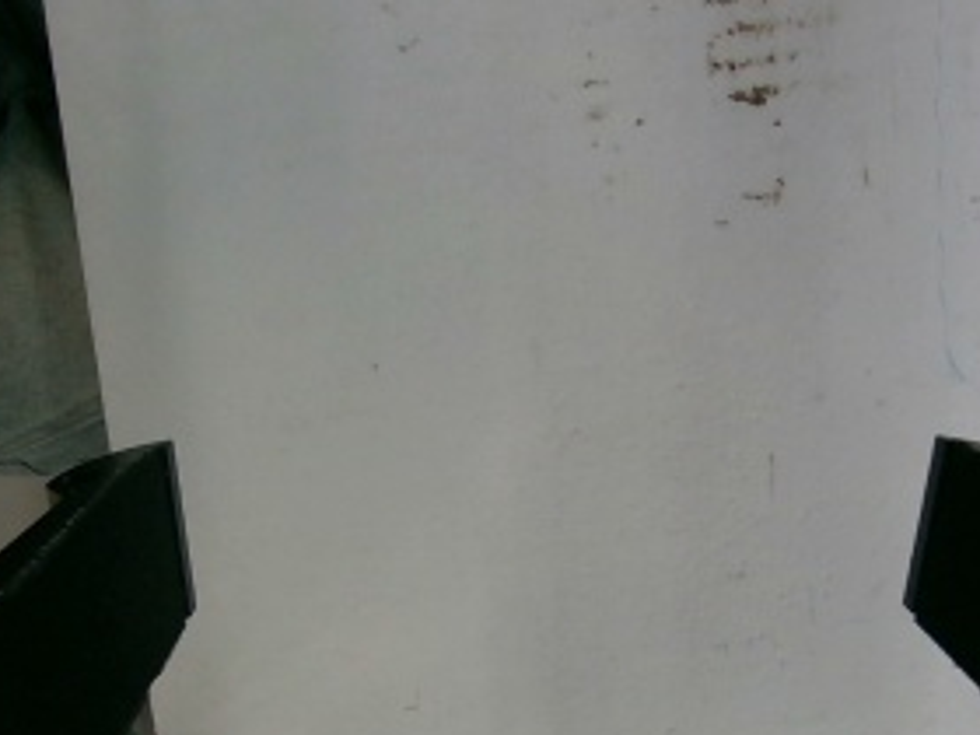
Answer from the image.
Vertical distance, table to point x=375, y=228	0.0 centimetres
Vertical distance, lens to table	27.2 centimetres
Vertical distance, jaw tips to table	16.1 centimetres
